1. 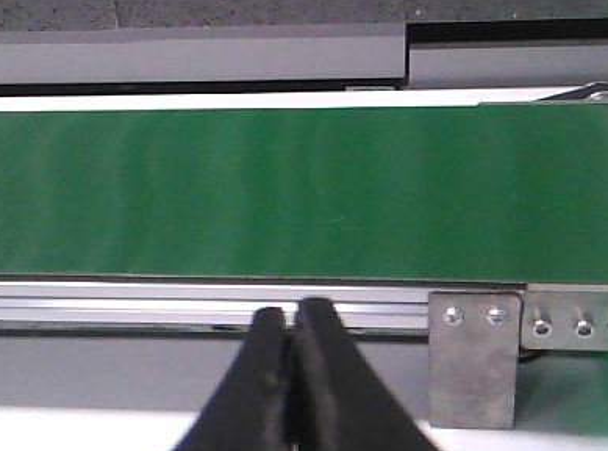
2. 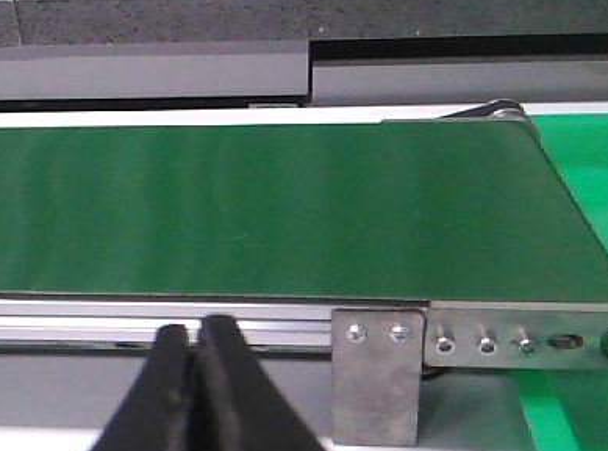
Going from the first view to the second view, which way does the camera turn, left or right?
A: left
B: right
B: right

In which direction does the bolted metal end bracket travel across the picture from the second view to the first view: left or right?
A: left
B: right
B: right

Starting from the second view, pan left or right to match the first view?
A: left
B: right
A: left

